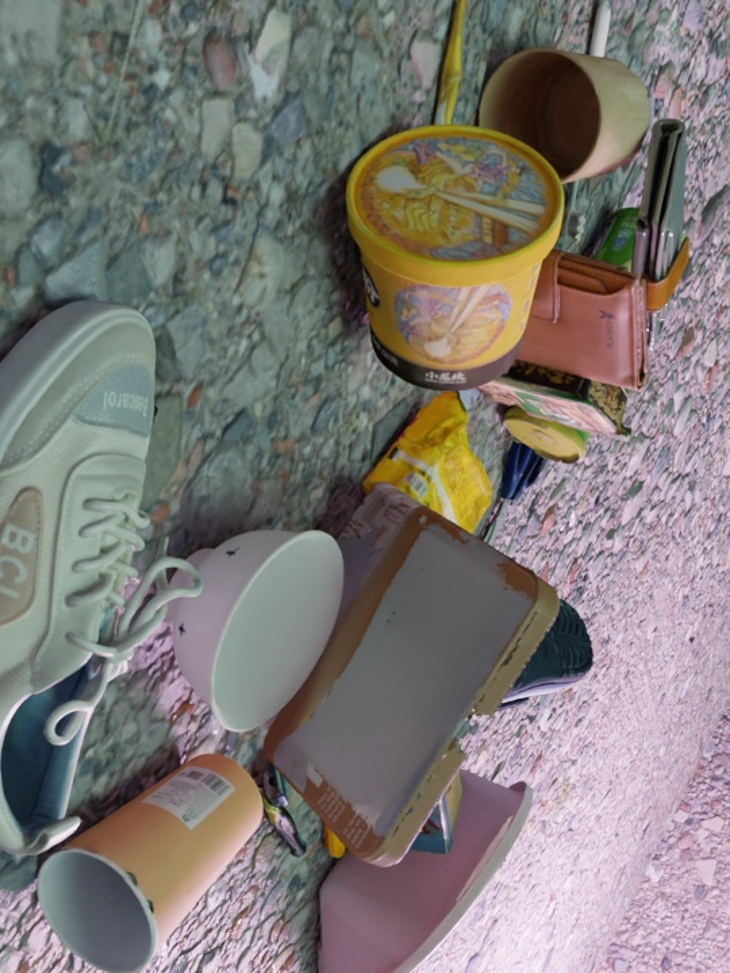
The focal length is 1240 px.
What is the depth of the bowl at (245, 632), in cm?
68.6
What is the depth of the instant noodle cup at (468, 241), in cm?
71.4
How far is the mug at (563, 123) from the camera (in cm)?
82.0
